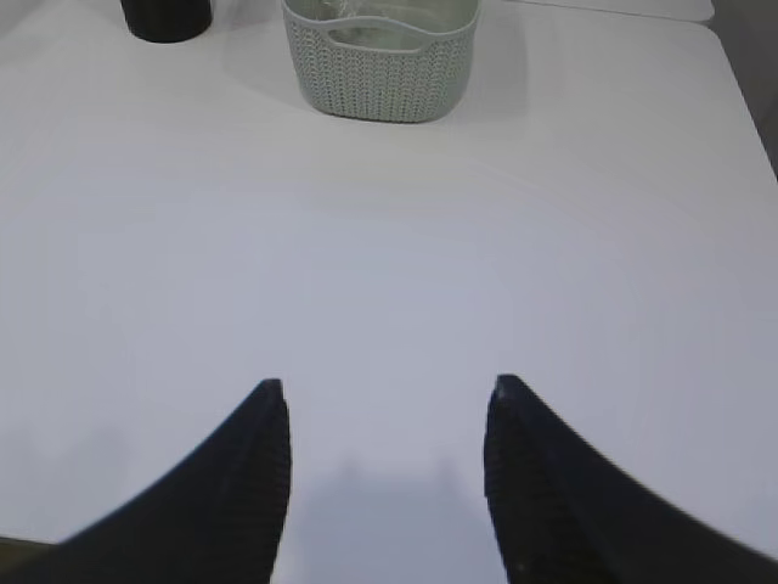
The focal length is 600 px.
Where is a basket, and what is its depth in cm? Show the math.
Position in the image: (379, 73)
Edge pixels: (293, 62), (472, 62)
Size in pixels = 472 − 293 = 179 px
Real size ≈ 14.2 cm
Depth = focal length × real size / size in pixels = 600 × 14.2 / 179 = 47.6 cm
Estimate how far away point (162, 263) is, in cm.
40.4
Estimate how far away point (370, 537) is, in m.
0.31
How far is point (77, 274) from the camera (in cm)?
39.4
